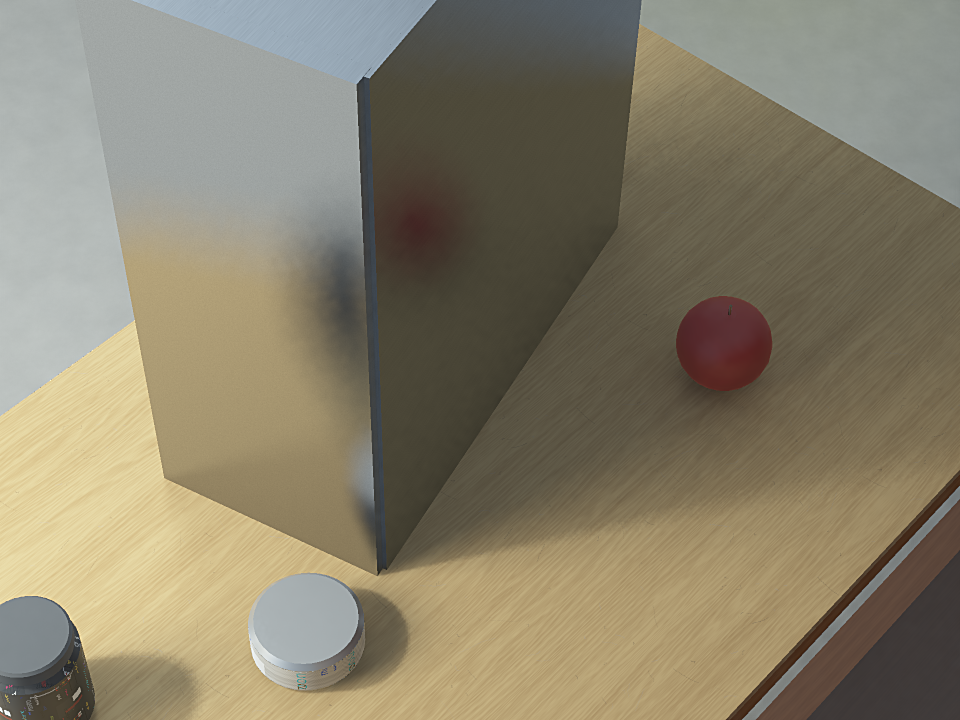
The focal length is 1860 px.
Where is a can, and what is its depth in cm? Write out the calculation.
Pixel: (306, 631)
Edge pixels: (306, 573), (306, 690)
Span in the image = 690 - 573 = 117 px
True span ≈ 8.8 cm
Distance from the camera = focal length · true span / span in the image = 1860 · 8.8 / 117 = 139.9 cm
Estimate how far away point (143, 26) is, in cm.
110.4
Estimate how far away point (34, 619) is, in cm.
128.2
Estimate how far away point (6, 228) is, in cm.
265.1
